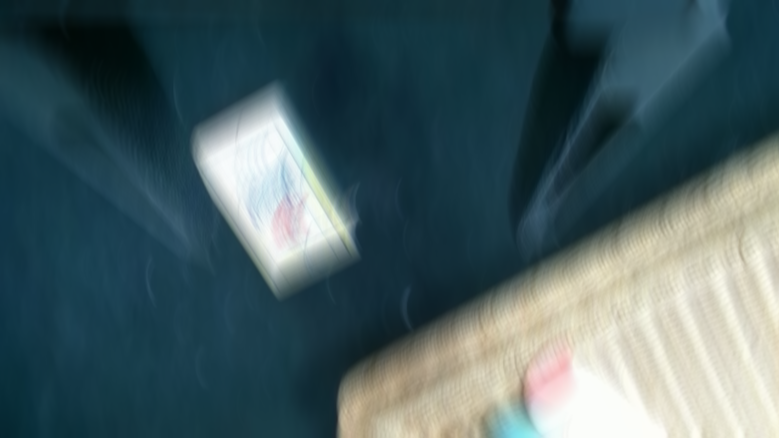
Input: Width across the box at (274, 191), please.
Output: 2.4 inches
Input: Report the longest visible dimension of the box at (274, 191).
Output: 3.8 inches
